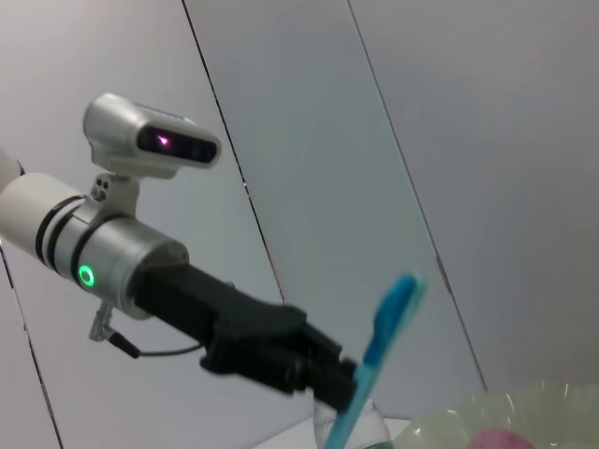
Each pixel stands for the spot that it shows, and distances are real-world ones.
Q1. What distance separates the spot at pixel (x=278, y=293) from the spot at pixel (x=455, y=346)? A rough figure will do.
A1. 40cm

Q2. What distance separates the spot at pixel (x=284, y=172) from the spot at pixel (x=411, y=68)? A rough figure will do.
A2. 33cm

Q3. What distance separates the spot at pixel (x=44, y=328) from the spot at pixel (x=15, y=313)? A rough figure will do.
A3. 4cm

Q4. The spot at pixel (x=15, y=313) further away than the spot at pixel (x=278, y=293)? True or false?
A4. false

